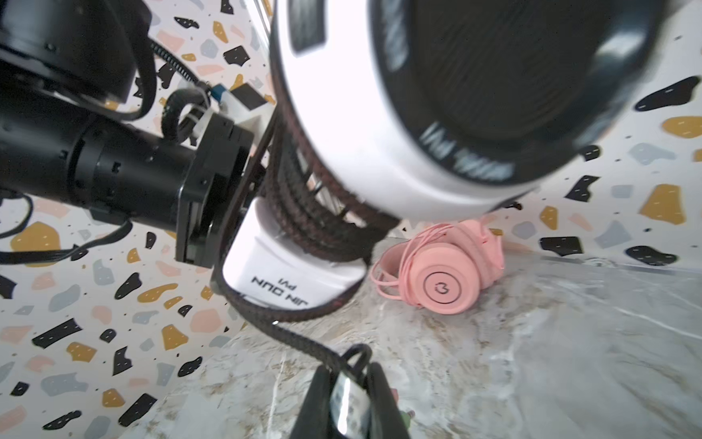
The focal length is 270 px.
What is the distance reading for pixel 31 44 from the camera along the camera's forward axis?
14.1cm

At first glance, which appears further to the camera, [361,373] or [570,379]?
[570,379]

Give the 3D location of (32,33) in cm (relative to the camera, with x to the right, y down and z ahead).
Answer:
(-16.7, -9.1, 14.1)

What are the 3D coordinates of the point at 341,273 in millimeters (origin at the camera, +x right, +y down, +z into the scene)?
(-4, 19, 100)

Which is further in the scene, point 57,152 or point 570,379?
point 570,379

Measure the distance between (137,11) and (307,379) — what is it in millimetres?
421

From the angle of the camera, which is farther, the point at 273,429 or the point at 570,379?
the point at 273,429

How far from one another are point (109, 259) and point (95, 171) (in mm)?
446

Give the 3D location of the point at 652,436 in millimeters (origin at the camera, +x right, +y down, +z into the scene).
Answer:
(256, 173, 229)

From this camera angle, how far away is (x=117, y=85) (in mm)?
169

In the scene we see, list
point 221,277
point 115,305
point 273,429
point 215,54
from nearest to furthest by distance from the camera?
point 221,277
point 273,429
point 115,305
point 215,54

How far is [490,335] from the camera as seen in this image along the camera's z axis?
0.358 m

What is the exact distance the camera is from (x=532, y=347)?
1.069 ft

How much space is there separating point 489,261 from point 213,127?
37.1 centimetres

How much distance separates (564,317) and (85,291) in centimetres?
74.0

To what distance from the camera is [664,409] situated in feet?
0.790

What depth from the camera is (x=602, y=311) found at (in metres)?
0.336

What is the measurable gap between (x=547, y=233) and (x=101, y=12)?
583mm

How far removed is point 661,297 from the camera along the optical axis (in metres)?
0.327

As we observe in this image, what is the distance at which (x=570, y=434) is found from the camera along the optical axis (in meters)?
0.247

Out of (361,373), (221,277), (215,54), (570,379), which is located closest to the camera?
(361,373)

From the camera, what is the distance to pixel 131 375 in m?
0.498

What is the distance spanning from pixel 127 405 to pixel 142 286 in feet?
0.681
